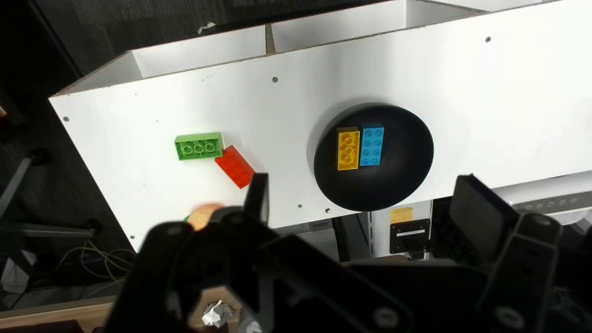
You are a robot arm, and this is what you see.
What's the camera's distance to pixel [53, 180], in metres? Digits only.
1.400
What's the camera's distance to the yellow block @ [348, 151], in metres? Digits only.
0.524
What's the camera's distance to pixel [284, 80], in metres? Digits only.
0.478
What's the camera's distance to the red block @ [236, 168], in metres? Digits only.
0.520
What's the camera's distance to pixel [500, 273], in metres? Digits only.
0.081
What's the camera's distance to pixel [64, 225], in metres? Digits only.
1.514
